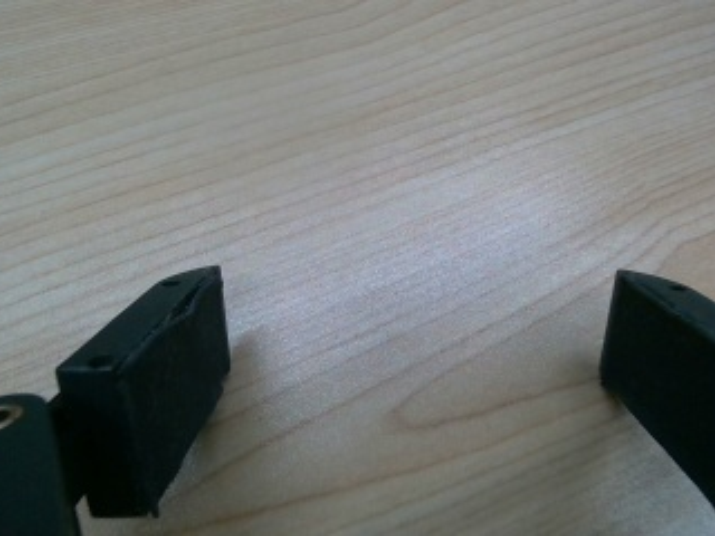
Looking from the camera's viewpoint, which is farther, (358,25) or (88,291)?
(358,25)

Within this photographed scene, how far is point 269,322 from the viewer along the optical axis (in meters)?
0.113

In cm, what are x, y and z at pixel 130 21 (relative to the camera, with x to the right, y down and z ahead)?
(-7.4, -8.1, 15.9)

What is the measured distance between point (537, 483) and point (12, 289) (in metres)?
0.127

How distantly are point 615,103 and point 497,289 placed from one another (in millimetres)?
71

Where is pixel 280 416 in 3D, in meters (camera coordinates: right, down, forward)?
(-0.016, 0.032, 0.104)

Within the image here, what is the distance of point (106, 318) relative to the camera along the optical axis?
11.5cm

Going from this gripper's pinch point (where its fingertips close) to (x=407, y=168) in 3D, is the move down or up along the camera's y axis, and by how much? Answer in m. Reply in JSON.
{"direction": "up", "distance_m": 0.034}

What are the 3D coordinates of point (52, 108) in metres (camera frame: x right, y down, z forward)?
(-0.088, -0.046, 0.141)

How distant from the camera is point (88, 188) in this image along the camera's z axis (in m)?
0.130

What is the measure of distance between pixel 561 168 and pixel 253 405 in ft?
0.320

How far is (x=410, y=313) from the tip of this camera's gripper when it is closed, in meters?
0.003

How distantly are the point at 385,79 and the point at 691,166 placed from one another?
0.088 metres

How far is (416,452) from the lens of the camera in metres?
0.100

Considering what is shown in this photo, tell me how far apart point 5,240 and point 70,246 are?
0.017 metres

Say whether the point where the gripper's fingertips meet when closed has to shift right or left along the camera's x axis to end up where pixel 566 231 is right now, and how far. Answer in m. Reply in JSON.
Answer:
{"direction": "right", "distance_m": 0.041}

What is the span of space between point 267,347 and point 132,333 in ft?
0.141

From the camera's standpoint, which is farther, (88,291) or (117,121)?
(117,121)

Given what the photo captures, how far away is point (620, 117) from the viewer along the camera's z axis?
136 mm

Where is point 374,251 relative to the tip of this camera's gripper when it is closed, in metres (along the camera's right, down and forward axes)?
(-0.008, -0.012, 0.007)

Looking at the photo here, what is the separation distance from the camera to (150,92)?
14.5 cm

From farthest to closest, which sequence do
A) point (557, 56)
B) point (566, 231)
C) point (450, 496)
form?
point (557, 56), point (566, 231), point (450, 496)

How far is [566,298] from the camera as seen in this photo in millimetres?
114

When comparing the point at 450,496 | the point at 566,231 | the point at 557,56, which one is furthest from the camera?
the point at 557,56

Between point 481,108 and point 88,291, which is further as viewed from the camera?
point 481,108

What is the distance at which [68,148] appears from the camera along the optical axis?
13.5cm

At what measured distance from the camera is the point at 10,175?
0.432 feet
